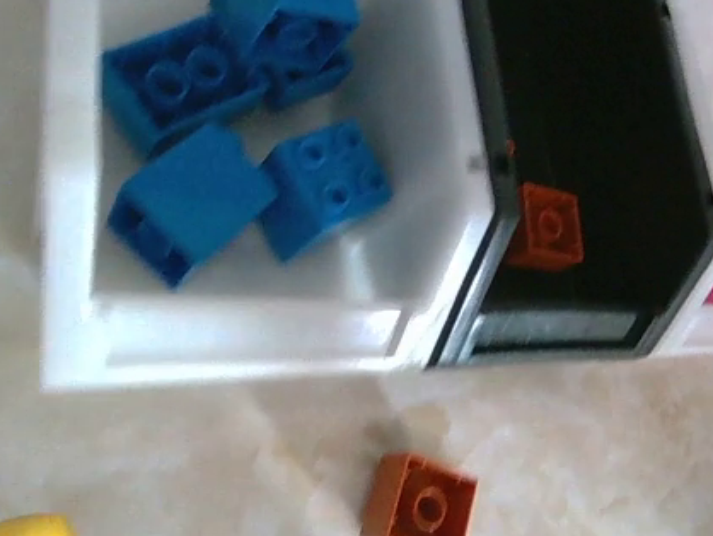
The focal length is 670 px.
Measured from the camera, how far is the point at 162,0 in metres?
0.265

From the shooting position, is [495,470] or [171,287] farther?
[495,470]

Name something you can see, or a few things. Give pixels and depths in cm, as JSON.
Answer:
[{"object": "containers", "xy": [244, 337], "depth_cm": 19.9}, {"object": "lone orange-brown brick", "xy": [418, 504], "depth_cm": 23.2}]

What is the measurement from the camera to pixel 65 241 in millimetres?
160

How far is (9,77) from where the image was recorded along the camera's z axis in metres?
0.231

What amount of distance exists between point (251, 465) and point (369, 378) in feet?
0.185

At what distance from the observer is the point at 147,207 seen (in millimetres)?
204

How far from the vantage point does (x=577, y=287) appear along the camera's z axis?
0.314 meters

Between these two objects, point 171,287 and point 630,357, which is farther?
point 630,357

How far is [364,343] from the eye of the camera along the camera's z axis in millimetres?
219

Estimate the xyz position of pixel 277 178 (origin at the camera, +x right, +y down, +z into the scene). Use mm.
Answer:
(-26, -29, 228)

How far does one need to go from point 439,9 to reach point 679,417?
0.242 meters

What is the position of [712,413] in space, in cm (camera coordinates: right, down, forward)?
(19.5, 8.0, 34.8)

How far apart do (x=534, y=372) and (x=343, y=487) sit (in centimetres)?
10.7

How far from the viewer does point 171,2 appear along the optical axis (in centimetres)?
26.6

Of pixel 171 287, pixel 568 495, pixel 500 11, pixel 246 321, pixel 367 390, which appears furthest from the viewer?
pixel 500 11

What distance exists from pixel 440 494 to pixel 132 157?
160mm

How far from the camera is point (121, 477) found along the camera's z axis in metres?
0.209
